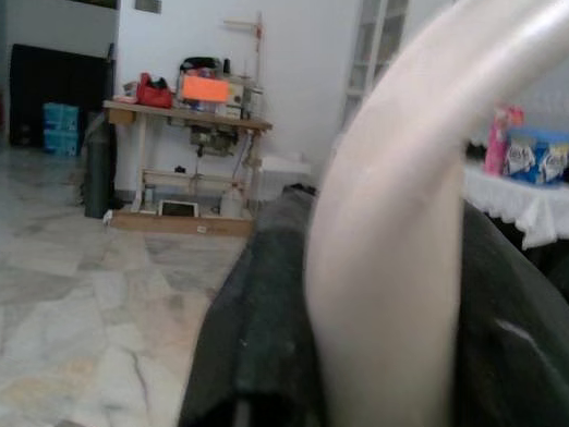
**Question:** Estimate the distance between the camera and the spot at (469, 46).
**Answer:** 8.5 centimetres

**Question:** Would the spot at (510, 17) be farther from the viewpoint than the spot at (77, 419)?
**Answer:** nope

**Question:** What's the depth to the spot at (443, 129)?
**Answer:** 8.8 centimetres

